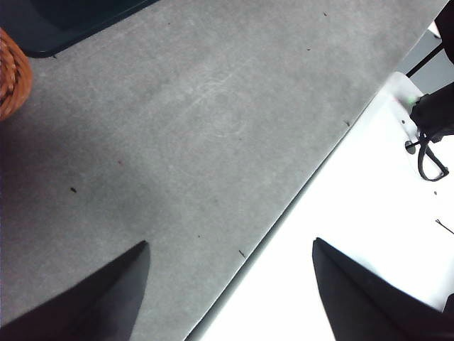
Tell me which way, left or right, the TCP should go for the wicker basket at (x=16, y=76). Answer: Left for the wicker basket at (x=16, y=76).
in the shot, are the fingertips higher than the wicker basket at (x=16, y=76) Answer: No.
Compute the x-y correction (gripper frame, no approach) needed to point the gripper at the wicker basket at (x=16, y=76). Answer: The gripper should go 143 millimeters left and 55 millimeters up.
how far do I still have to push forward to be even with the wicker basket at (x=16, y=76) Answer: 116 millimeters.
